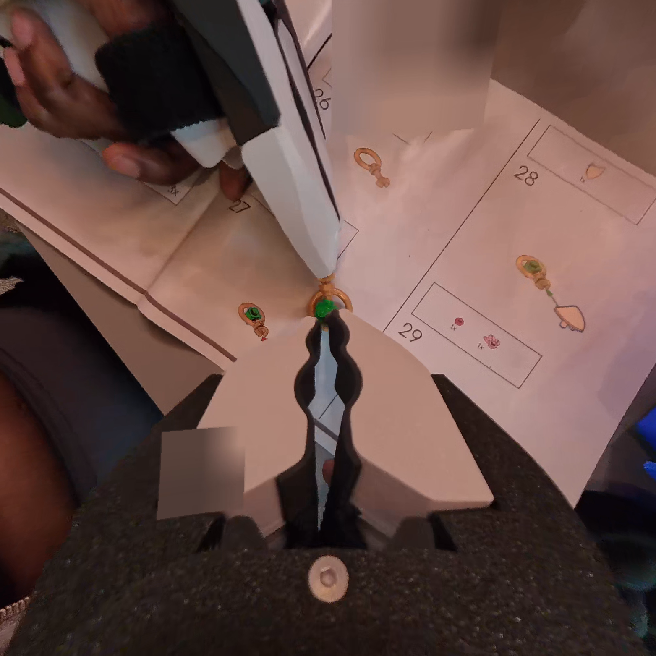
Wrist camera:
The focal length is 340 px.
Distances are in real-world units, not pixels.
Prompt: Based on this photo, what's the distance between pixel (238, 194) and pixel (179, 276)?
Response: 46 millimetres

Prompt: Based on this photo, what's the distance between pixel (45, 346) and pixel (83, 356)?
Response: 23 millimetres

Prompt: Based on this photo, what's the distance between pixel (230, 632) and pixel (241, 286)?
Response: 128 millimetres

Prompt: Work out whether pixel (241, 286) or pixel (45, 346) is the more distant one.
Response: Pixel (45, 346)

